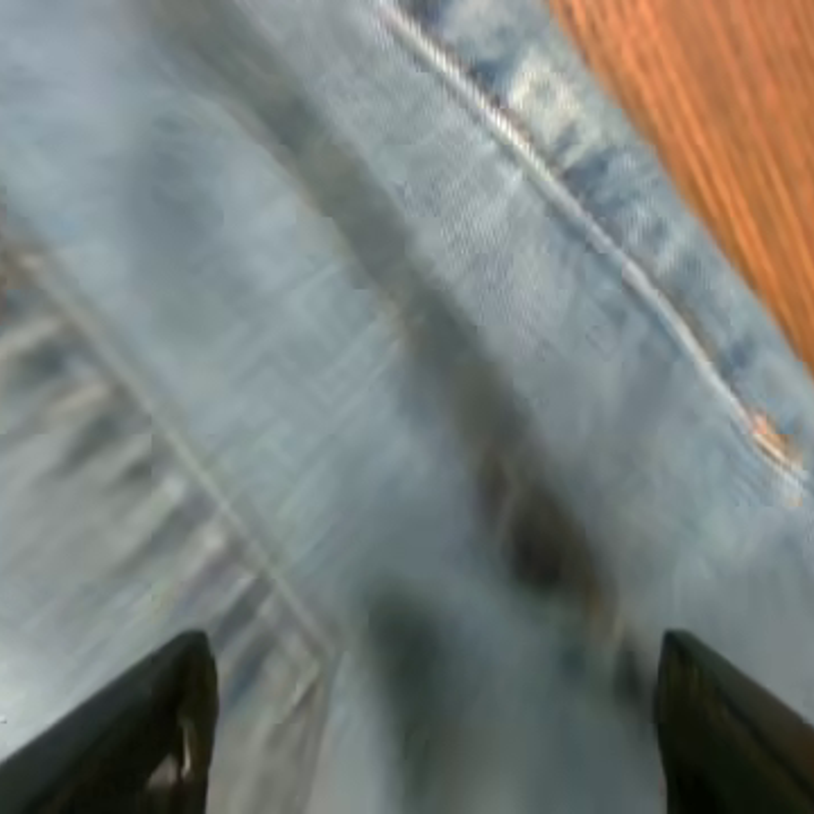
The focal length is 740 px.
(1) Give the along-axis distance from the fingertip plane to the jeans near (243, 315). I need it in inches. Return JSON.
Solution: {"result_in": 1.9}
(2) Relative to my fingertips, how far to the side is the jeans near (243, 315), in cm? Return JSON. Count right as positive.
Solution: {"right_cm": -3.3}
